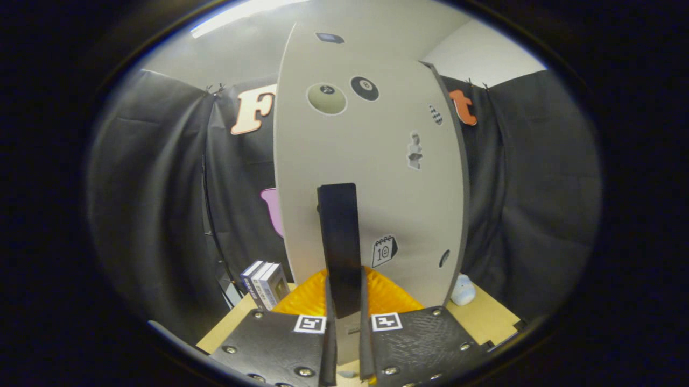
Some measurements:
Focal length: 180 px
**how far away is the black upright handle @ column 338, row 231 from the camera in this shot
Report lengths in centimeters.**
about 13.6cm

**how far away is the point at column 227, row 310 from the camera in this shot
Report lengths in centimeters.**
about 62.6cm

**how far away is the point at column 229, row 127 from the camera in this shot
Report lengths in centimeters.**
about 67.8cm

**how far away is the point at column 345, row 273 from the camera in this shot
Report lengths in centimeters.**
about 13.8cm

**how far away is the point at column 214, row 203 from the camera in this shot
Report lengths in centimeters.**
about 69.2cm

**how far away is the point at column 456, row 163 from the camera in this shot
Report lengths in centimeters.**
about 28.7cm

